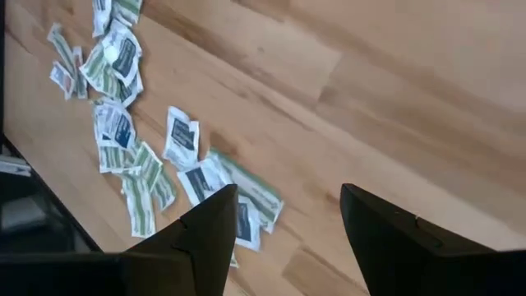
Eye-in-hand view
For alignment with the long green-striped packet at <134, 183>, what lateral step should the arm take? Answer in mm. No need to be exact. Digits only. Count right as positive.
-159

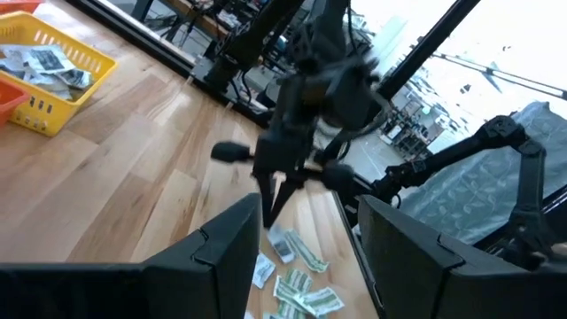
For alignment with the red basket at <14, 97>, what lateral step should the arm take? Answer in mm. No need to be exact. Digits only. Count right as positive.
-250

